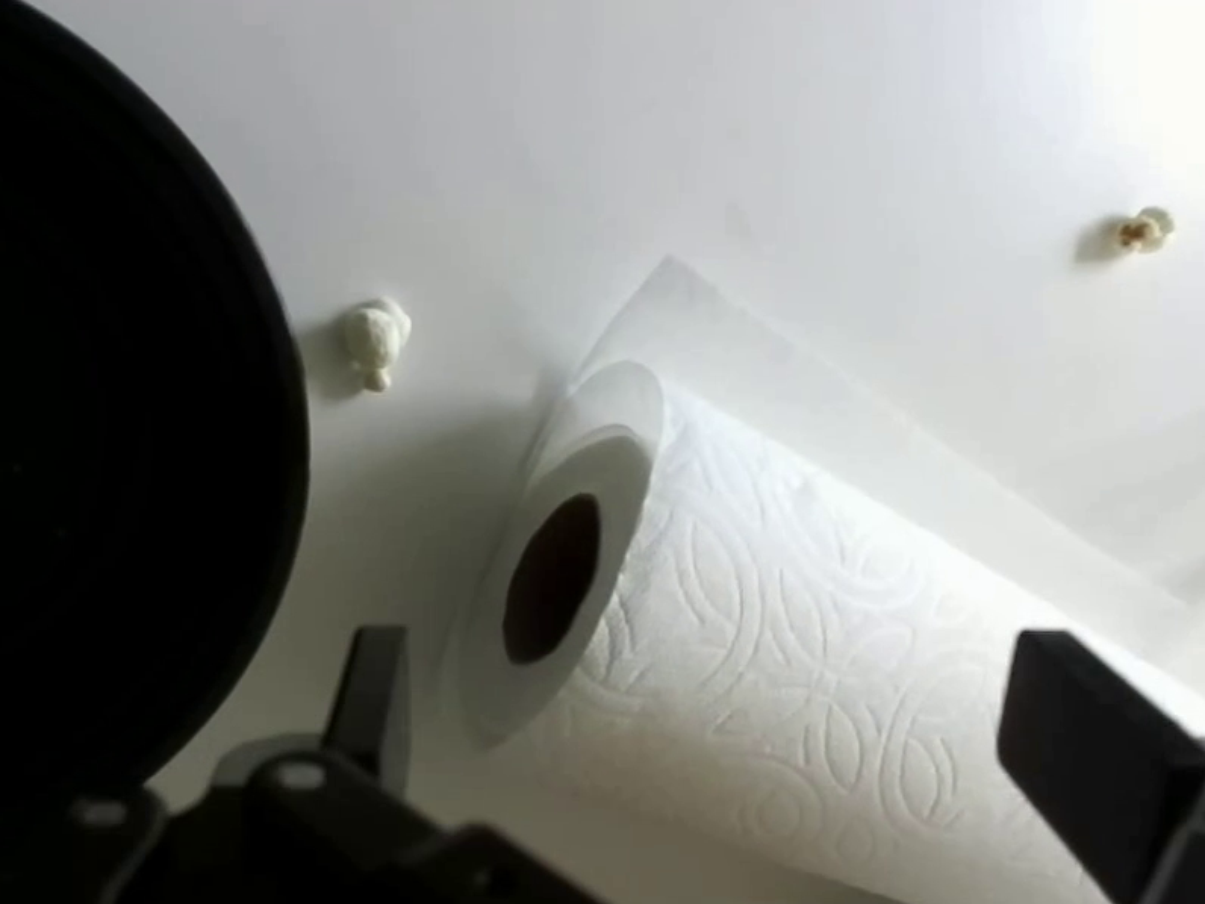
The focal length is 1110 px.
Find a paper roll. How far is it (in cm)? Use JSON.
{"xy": [730, 653], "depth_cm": 26.3}
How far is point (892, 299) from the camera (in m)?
0.359
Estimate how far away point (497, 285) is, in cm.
30.4
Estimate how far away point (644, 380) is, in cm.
28.2
